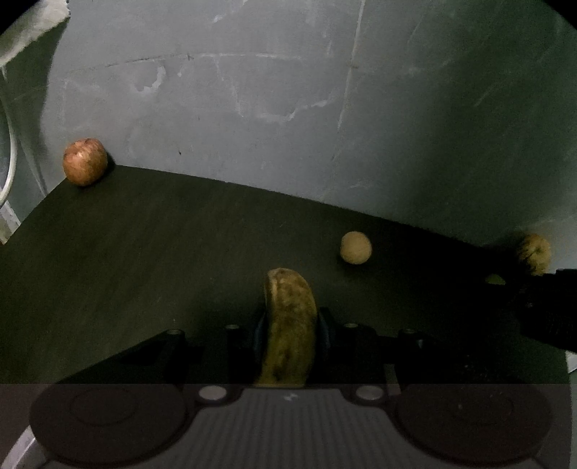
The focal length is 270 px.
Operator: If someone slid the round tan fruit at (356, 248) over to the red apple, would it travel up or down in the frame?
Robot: up
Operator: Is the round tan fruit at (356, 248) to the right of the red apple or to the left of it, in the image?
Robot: right
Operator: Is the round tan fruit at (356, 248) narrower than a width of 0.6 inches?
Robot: no
